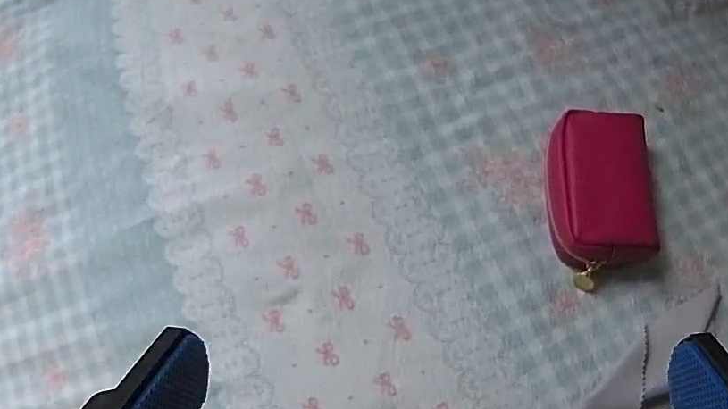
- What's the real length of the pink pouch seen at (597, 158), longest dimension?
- 106 mm
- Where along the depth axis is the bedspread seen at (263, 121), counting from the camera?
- 383 mm
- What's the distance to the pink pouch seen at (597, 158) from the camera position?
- 352 mm
